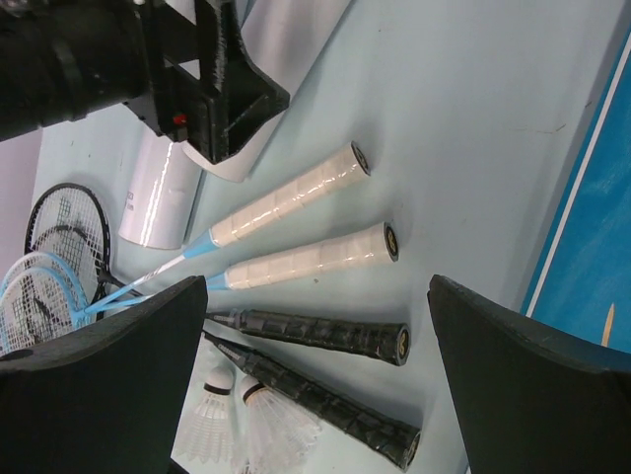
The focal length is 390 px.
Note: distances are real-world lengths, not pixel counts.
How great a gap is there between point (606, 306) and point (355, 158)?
0.187 meters

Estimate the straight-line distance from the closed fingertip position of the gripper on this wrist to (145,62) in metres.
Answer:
0.155

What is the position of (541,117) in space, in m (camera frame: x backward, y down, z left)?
(-0.252, -0.081, -0.146)

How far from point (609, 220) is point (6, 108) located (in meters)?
0.313

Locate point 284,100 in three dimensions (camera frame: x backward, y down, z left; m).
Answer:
(-0.280, -0.101, 0.026)

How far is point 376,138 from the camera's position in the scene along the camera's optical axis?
31.6 cm

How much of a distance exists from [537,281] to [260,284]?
22.0 cm

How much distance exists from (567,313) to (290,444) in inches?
9.38

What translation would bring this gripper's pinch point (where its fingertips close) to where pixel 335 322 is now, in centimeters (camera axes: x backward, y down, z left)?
(-15.5, 4.8, -1.4)

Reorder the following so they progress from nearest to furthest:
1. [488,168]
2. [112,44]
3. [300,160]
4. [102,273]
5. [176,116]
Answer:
[112,44]
[176,116]
[488,168]
[300,160]
[102,273]

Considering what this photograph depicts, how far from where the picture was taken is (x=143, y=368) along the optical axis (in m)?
0.097

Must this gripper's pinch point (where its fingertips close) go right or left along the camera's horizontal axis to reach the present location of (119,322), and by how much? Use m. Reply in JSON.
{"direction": "left", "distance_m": 0.049}

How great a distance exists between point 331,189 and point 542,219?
15.3 cm

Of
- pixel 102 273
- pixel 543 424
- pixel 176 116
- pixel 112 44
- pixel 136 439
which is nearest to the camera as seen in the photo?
pixel 543 424

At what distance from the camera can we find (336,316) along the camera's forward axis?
32.6 cm

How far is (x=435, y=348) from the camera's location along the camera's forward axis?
11.03 inches

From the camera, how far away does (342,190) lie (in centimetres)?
32.9

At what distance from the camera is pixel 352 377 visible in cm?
31.3

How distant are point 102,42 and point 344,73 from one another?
198 millimetres

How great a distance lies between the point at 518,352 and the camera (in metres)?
0.083

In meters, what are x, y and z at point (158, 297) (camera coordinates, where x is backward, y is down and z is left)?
(-0.116, 0.018, 0.049)

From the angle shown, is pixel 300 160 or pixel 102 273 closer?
pixel 300 160

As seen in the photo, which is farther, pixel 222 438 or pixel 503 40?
pixel 222 438

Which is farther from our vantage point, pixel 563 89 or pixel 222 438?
pixel 222 438

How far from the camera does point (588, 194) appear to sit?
217 mm

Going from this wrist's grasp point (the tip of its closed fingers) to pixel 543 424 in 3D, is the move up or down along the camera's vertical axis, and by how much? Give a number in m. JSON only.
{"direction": "down", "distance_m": 0.019}

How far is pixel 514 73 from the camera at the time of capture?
0.262 meters
